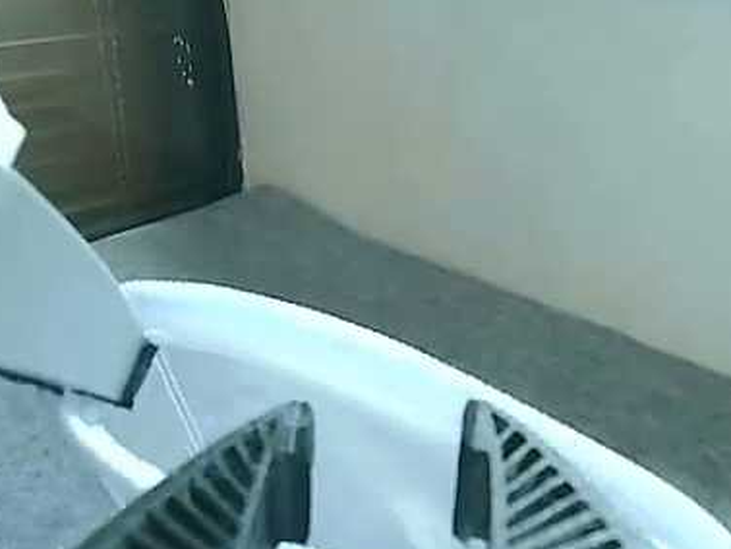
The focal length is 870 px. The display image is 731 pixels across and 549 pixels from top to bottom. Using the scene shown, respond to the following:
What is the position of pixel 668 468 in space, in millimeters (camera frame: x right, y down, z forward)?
(152, 97, 436)

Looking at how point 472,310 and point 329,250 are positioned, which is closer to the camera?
point 472,310

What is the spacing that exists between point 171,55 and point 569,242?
388mm

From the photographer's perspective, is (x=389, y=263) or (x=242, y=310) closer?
(x=242, y=310)

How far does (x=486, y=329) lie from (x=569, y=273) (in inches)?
2.64

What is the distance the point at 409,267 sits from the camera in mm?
650

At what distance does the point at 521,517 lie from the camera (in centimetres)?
10.1

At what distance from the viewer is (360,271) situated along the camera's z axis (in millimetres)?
646

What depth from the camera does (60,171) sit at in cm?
71.4

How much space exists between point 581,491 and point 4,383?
48.7 centimetres

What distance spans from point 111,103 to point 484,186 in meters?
0.330

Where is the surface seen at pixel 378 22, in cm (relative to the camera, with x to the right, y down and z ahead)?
(0.9, -17.9, 61.7)

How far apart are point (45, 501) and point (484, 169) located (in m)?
0.341

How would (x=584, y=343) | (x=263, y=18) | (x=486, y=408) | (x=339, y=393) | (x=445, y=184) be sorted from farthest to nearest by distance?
(x=263, y=18), (x=445, y=184), (x=584, y=343), (x=339, y=393), (x=486, y=408)

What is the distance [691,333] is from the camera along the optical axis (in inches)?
20.52

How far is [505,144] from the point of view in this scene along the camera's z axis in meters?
0.573

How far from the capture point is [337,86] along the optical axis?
673 mm

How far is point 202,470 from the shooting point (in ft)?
0.361

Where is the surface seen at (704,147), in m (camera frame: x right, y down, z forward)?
(0.185, -0.069, 0.473)

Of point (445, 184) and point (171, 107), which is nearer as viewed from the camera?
point (445, 184)

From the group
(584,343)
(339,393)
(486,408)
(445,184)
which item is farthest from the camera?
(445,184)

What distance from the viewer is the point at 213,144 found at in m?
0.785

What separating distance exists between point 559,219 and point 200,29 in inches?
14.33
